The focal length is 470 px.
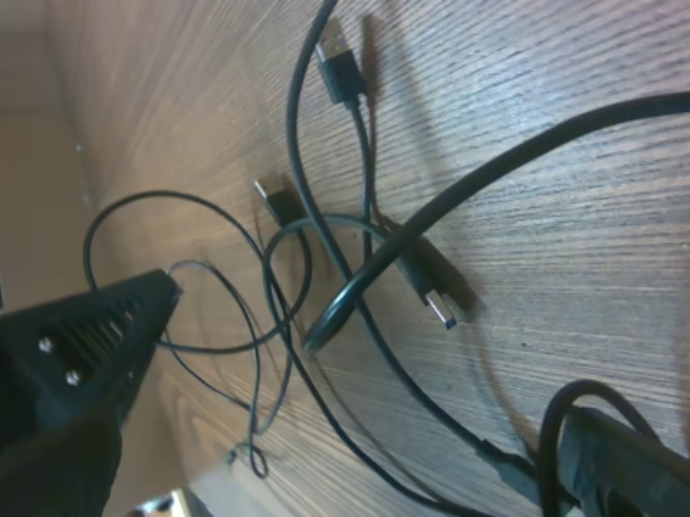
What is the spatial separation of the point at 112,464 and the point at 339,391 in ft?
0.602

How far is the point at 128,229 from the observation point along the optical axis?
1.988 feet

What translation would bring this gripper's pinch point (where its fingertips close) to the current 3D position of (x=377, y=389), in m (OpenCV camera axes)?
(0.016, 0.032, 0.141)

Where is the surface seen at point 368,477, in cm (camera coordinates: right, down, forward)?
(1.4, 12.7, 27.0)

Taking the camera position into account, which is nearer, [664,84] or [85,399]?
[664,84]

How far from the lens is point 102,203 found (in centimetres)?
70.5

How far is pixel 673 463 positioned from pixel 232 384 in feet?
1.331

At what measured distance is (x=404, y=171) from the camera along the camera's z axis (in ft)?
0.580

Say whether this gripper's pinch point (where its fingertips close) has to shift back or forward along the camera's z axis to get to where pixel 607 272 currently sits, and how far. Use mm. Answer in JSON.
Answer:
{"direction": "forward", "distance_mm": 31}

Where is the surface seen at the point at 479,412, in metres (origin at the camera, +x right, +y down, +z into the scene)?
(0.052, 0.060, 0.181)

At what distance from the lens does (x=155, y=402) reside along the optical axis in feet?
2.601

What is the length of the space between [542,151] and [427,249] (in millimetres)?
63

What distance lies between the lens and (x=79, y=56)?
0.562 meters

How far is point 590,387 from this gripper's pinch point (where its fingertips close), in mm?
86

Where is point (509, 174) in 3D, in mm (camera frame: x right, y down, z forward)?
(50, -26, 142)

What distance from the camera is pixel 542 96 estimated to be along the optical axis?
0.127 metres

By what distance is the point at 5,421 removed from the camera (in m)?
0.198

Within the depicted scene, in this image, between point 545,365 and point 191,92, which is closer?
point 545,365

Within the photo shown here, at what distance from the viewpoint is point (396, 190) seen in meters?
0.184

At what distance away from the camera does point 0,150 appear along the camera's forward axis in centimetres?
68.4

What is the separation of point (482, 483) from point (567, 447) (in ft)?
0.361

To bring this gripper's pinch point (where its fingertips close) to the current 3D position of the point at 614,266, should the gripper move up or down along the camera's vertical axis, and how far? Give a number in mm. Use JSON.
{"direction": "up", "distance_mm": 32}

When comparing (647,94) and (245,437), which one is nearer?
(647,94)

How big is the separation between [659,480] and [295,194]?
0.204m

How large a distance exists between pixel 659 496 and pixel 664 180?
7.4cm

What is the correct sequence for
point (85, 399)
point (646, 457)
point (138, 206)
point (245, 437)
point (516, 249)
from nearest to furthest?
point (646, 457) < point (516, 249) < point (85, 399) < point (245, 437) < point (138, 206)

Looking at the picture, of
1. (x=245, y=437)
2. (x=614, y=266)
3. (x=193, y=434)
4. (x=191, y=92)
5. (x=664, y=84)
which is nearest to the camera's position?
(x=664, y=84)
